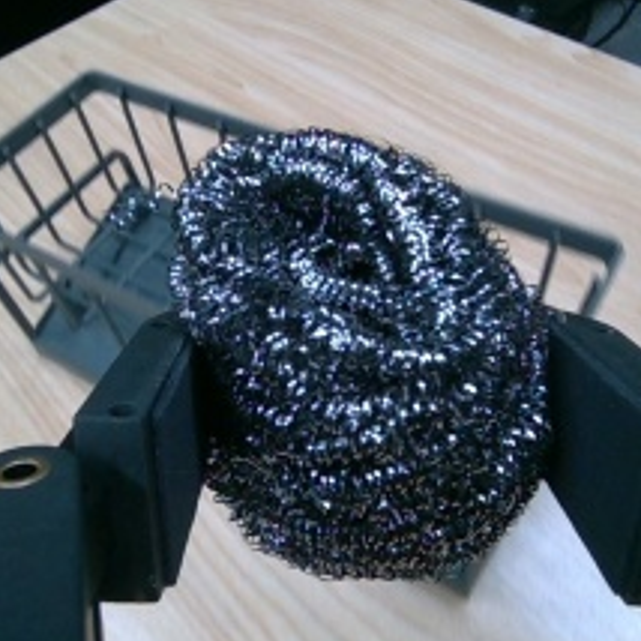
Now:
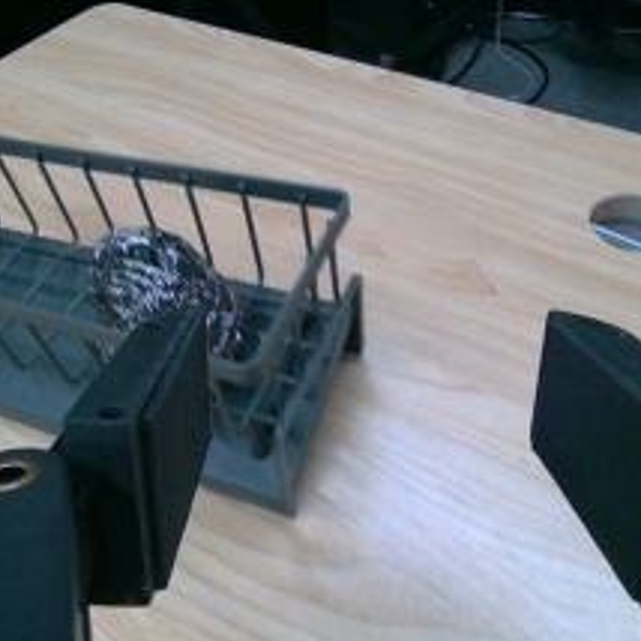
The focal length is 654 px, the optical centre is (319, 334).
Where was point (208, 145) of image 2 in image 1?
[375, 114]
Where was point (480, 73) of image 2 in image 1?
[627, 38]
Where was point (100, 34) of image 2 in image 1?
out of view
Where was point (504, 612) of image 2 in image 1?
out of view
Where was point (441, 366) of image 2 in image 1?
out of view
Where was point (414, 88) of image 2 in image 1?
[621, 74]
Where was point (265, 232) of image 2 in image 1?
hidden
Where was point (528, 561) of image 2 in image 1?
out of view
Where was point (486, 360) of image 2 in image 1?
out of view
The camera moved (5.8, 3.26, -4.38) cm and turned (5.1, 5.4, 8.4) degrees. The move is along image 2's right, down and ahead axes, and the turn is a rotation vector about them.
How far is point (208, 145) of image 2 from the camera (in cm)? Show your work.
Match in image 1: (375, 114)
Lens distortion: small
Corrected for the turn = (375, 114) rotated by (-5.1, -5.4, -8.4) degrees = (285, 176)
Shift in x = 285 - 208 = 77 px
Pixels from centre = 285 - 319 = -34 px
Depth = (focal length * move right - pixels from centre * move ahead) / shift = (654 * 5.8 - (-34) * (-4.38)) / 77 = (3793.2 - 148.92) / 77 = 3644.28 / 77 = 47.3 cm
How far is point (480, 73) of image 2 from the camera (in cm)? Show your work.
Match in image 1: (627, 38)
Lens distortion: small
Corrected for the turn = (627, 38) rotated by (-5.1, -5.4, -8.4) degrees = (507, 80)
Shift in x = 507 - 480 = 27 px
Pixels from centre = 507 - 319 = 188 px
Depth = (focal length * move right - pixels from centre * move ahead) / shift = (654 * 5.8 - 188 * (-4.38)) / 27 = (3793.2 - (-823.44)) / 27 = 4616.64 / 27 = 171.0 cm
